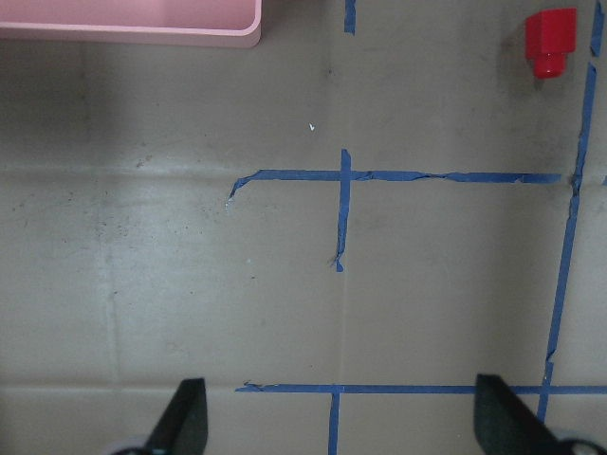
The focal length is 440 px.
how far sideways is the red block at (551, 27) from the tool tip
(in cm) Maybe 20.7 cm right.
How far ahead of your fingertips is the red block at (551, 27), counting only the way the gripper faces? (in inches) I'd say 9.8 in.
